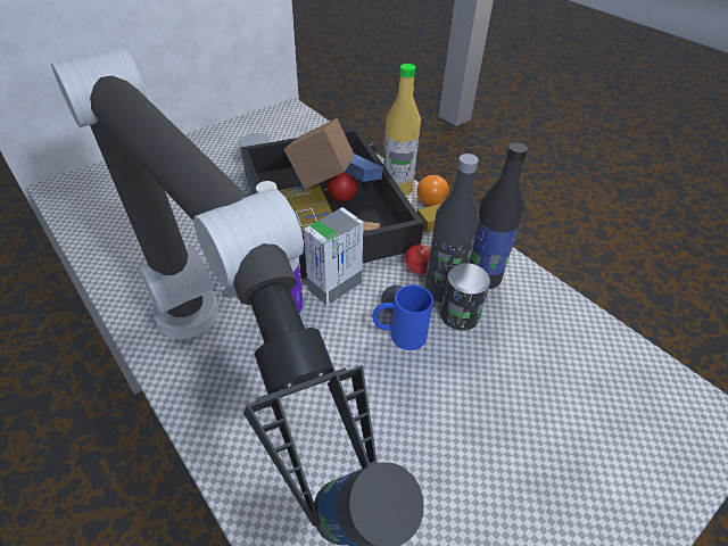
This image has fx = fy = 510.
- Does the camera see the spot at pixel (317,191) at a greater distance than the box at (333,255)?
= Yep.
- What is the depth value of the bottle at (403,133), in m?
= 1.113
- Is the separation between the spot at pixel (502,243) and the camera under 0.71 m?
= Nope.
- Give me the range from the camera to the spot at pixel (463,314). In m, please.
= 0.913
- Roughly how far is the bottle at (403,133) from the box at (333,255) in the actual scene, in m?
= 0.366
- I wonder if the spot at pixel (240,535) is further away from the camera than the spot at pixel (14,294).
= Nope.
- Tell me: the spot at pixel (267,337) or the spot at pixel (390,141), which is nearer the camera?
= spot at pixel (267,337)
